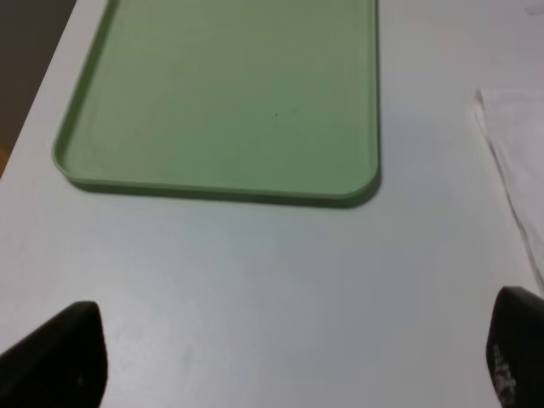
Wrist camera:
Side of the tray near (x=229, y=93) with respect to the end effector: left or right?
left
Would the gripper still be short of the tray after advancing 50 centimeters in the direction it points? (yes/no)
no
